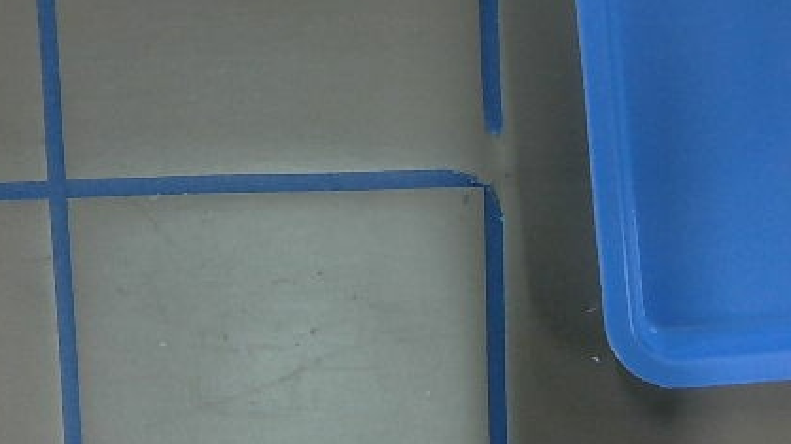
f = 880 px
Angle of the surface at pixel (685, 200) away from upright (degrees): 89 degrees
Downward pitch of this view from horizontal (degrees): 82 degrees
